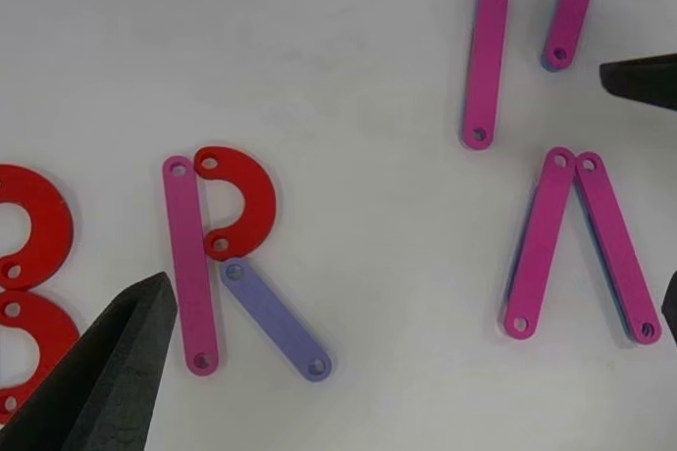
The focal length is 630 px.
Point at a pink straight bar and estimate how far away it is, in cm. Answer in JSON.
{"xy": [176, 170], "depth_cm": 37.3}
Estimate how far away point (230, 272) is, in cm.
36.6
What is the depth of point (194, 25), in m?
0.395
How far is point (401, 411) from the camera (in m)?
0.371
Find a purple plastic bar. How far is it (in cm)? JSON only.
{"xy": [482, 103], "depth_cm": 40.9}
